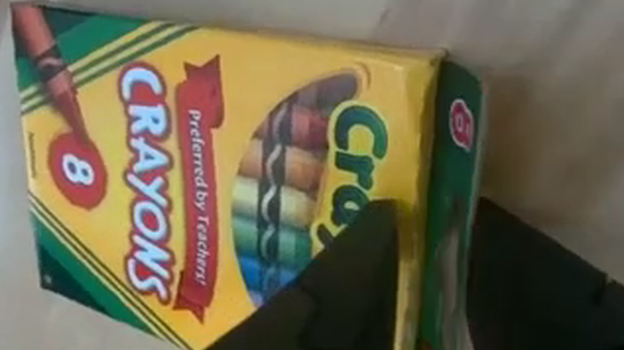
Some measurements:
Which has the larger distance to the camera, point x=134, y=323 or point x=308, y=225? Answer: point x=134, y=323
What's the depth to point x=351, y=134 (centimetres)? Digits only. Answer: 10
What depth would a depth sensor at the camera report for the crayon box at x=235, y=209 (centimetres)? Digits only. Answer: 11
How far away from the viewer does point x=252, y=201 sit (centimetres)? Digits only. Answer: 11
